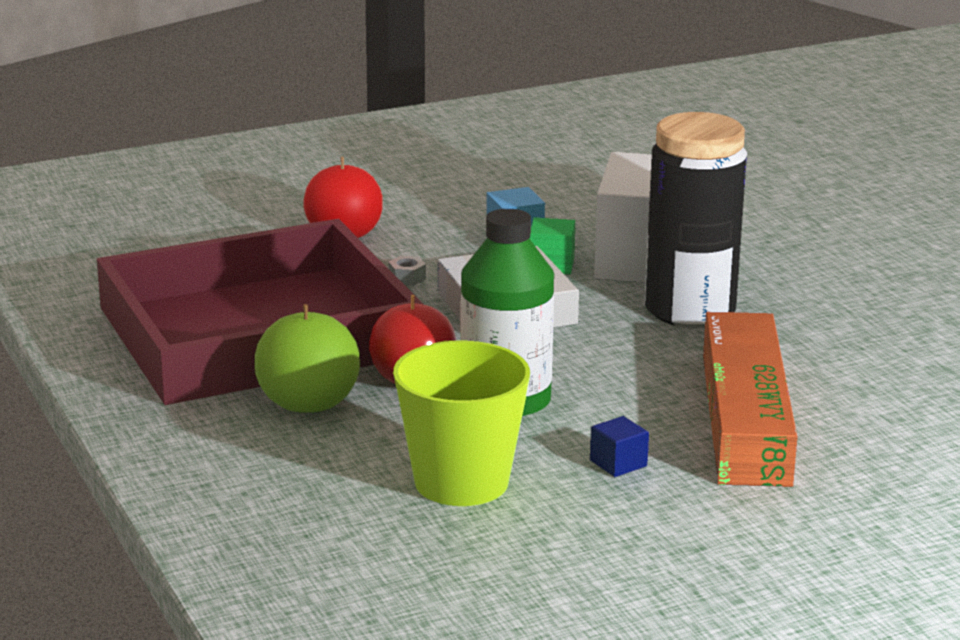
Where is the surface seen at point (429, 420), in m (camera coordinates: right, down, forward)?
(-0.031, 0.062, 1.240)

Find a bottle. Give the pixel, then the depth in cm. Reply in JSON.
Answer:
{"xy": [512, 299], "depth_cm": 134.0}

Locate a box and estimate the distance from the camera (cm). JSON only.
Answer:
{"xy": [748, 400], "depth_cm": 132.2}

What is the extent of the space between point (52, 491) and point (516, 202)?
59.38 inches

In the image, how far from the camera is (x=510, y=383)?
1290mm

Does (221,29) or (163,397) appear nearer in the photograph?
(163,397)

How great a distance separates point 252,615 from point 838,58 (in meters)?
1.14

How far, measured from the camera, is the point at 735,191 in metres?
1.47

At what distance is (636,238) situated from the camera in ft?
5.13

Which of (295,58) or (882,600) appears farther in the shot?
(295,58)

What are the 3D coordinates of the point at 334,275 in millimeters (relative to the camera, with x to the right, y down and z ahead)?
(-113, -35, 1580)

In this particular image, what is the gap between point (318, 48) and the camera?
4820 millimetres

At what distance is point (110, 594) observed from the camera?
8.870ft

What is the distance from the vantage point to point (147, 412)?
1.38 m

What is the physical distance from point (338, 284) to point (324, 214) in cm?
7.9

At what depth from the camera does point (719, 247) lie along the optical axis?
1.48 m

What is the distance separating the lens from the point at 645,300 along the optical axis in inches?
60.02

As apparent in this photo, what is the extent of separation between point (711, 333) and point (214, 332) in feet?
1.19

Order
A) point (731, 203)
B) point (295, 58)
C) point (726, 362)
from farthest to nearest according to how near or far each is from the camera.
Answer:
point (295, 58) → point (731, 203) → point (726, 362)
